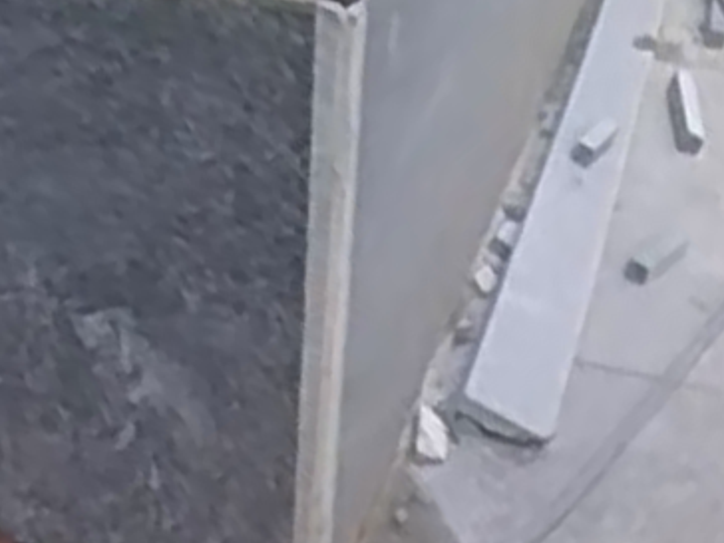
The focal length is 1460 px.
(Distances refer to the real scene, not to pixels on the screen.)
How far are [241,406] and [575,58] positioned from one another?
0.917m

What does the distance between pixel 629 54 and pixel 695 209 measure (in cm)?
29.1

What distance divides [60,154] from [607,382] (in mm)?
518

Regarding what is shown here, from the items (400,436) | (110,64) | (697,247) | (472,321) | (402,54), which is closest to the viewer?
(110,64)

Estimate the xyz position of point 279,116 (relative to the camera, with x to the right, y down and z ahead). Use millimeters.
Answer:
(-40, -75, 707)

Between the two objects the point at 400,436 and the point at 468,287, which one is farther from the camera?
the point at 468,287

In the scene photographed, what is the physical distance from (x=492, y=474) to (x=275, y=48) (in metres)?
0.421

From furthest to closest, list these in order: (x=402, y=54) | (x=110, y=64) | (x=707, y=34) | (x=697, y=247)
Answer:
(x=707, y=34), (x=697, y=247), (x=402, y=54), (x=110, y=64)

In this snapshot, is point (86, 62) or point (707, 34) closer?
point (86, 62)

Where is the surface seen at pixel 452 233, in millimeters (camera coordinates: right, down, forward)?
(74, -31, 1210)

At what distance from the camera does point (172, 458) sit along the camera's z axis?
826 mm

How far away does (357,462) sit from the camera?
987 mm

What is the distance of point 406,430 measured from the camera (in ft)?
3.412

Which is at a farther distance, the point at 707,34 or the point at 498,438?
the point at 707,34

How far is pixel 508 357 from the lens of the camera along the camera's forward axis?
1.114m

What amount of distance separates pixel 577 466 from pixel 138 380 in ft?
1.200

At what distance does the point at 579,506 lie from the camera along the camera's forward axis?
0.999m

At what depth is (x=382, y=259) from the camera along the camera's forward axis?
110.7 cm

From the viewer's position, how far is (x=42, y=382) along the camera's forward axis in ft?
2.714

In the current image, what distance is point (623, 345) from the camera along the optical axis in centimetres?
115.0

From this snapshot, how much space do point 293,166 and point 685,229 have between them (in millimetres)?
682

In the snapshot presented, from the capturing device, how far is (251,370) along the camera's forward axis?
782 millimetres

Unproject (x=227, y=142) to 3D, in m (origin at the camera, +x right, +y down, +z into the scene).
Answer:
(-0.066, -0.063, 0.713)
